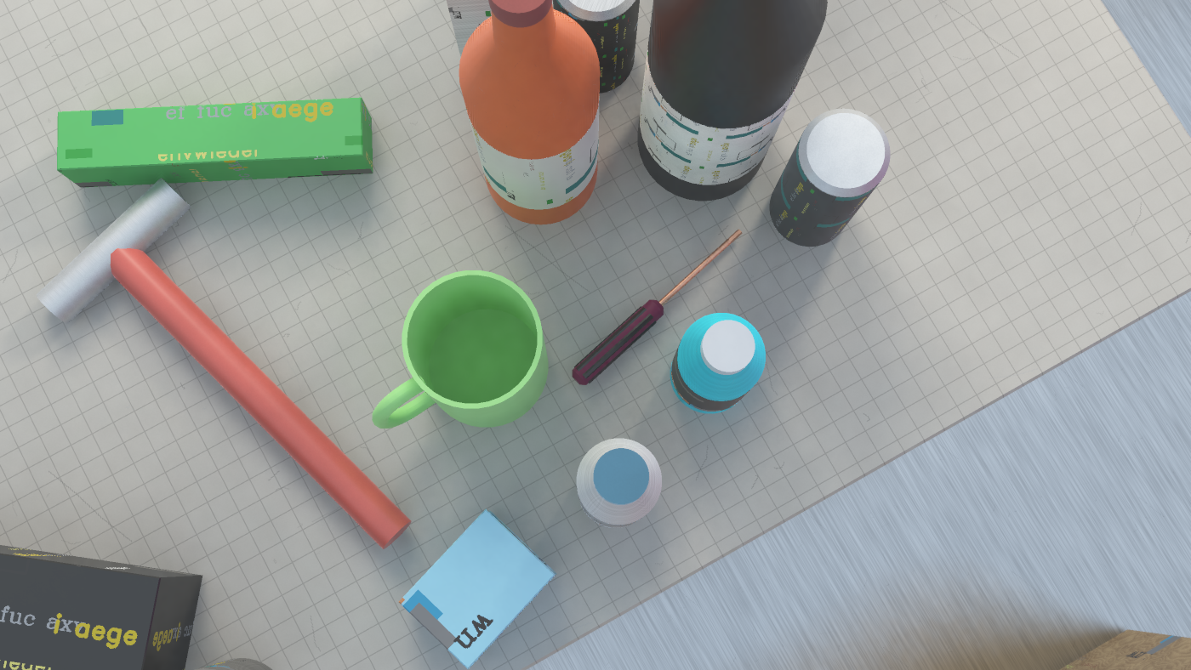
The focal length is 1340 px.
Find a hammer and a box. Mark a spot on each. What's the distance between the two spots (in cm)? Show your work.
Hammer: at (214, 352), depth: about 85.9 cm
Box: at (215, 142), depth: about 86.4 cm
Difference in the image plane: about 13.5 cm
Depth difference = 86.4 - 85.9 = 0.5 cm
Straight-line distance = sqrt(difference in the image plane^2 + depth difference^2) = sqrt(13.5^2 + 0.5^2) = 13.5 cm
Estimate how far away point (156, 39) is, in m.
0.919
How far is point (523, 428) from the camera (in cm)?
87.8
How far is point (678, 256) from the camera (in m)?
0.897
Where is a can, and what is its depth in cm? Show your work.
Position in the image: (829, 176)
Edges: (789, 158), (867, 197)
Apparent span = sqrt((867 - 789)^2 + (197 - 158)^2) = 87 px
True span: about 5.0 cm
Distance from the camera = focal length * true span / apparent span = 1340 * 5.0 / 87 = 77.0 cm
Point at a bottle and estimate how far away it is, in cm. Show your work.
Position in the image: (717, 363)
Edges: (686, 332), (746, 393)
Apparent span = sqrt((746 - 686)^2 + (393 - 332)^2) = 86 px
True span: about 5.1 cm
Distance from the camera = focal length * true span / apparent span = 1340 * 5.1 / 86 = 79.5 cm
